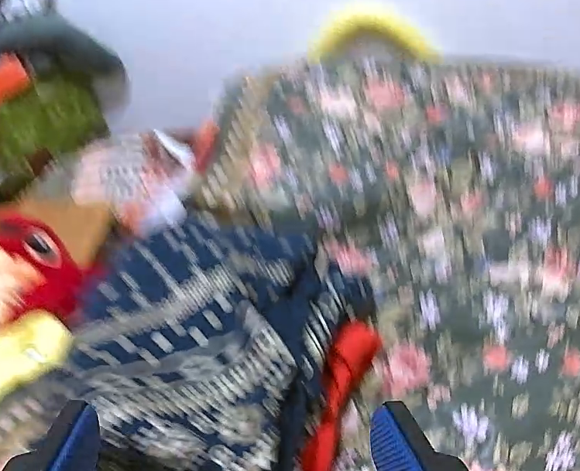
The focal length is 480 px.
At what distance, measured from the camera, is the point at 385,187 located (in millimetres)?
546

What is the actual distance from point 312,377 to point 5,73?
4.489 ft

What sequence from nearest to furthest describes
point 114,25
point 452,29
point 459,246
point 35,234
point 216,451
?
point 216,451 < point 459,246 < point 35,234 < point 452,29 < point 114,25

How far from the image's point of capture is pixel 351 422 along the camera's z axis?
0.34 m

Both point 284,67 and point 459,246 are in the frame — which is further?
point 284,67

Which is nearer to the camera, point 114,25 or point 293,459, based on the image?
point 293,459

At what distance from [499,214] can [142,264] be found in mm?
366

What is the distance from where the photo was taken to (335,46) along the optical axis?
4.422 ft

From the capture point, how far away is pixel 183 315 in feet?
1.11

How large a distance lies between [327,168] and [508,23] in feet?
3.28

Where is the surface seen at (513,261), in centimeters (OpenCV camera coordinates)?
(21.6, 2.0, 42.3)

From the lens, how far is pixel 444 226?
0.51m

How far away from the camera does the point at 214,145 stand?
2.013 feet

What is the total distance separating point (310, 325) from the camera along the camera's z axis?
350mm

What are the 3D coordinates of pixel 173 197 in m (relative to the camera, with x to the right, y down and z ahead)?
(-0.149, -0.051, 0.606)

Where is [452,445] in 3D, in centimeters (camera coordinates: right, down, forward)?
(11.4, 13.8, 28.7)

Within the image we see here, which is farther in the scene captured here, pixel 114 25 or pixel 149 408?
pixel 114 25

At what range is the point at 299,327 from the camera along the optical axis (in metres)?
0.34

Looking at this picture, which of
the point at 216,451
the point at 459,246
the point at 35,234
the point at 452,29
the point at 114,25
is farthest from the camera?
the point at 114,25

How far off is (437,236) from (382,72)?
28.6 centimetres

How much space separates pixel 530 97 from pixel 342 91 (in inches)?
10.77

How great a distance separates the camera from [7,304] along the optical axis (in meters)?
0.54

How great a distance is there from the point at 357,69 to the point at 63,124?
47.83 inches
